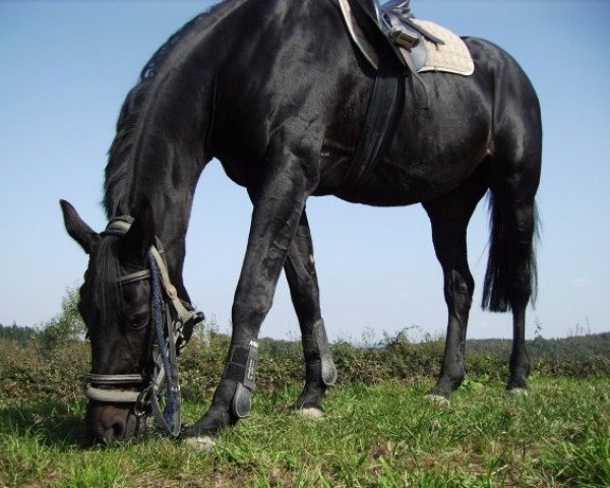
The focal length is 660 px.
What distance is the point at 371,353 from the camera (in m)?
9.26

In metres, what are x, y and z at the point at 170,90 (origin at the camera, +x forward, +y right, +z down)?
(3.93, -0.80, -0.91)

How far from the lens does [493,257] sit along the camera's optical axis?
6422 mm

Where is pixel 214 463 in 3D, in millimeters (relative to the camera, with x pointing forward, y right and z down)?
(2977, -408, 982)

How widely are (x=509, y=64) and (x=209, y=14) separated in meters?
2.93

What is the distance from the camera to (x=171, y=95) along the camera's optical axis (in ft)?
12.8

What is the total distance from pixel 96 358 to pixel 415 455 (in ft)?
5.28

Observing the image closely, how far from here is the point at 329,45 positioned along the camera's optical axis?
168 inches

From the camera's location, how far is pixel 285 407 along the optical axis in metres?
4.67

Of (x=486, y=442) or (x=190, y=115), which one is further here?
(x=190, y=115)

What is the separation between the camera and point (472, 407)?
163 inches

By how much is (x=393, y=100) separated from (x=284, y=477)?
9.05 ft

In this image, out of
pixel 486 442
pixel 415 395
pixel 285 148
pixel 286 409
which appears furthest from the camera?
pixel 415 395

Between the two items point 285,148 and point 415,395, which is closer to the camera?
point 285,148

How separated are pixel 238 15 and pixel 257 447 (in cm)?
268

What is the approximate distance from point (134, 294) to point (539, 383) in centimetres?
498

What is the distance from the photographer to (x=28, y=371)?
8.16m

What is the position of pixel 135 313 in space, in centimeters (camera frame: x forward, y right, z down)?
(334, -85, 35)

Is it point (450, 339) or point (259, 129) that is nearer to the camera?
point (259, 129)

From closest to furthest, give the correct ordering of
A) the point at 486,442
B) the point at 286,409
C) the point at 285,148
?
the point at 486,442, the point at 285,148, the point at 286,409

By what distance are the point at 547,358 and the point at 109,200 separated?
7.95 metres

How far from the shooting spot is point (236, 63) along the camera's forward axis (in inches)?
159

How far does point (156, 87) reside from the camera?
3.92m
